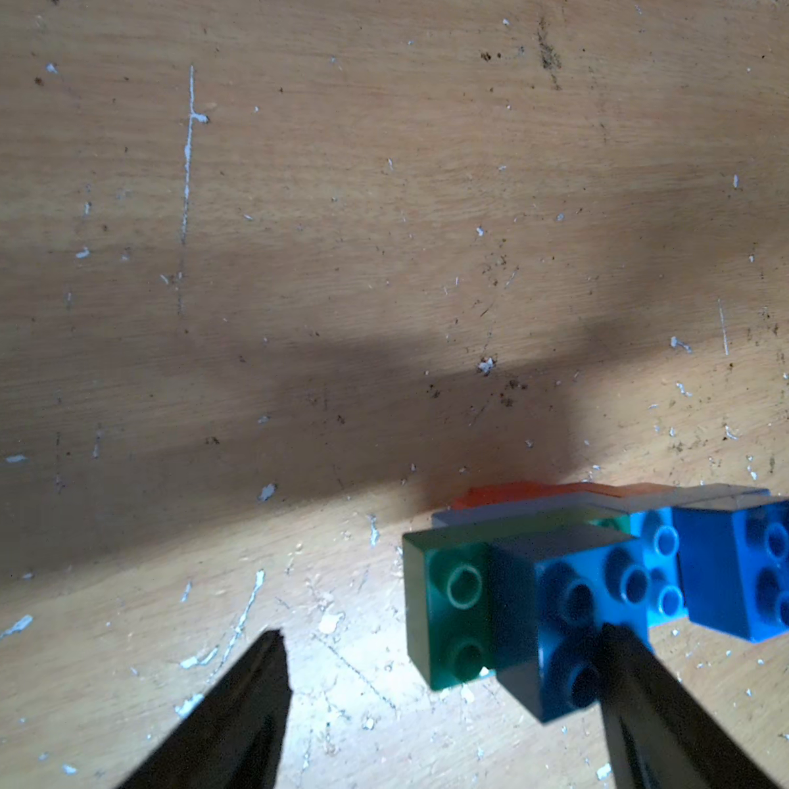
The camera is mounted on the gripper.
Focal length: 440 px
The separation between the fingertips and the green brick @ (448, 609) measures 0.9 cm.
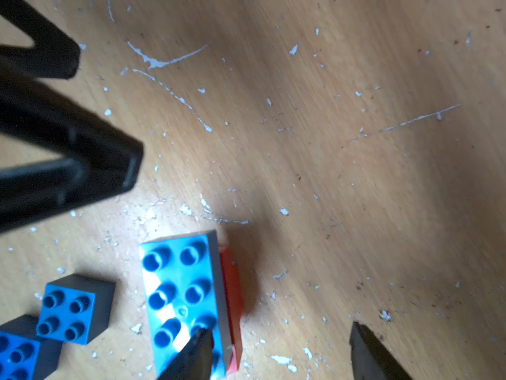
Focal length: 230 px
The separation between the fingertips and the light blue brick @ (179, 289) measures 5.1 cm.
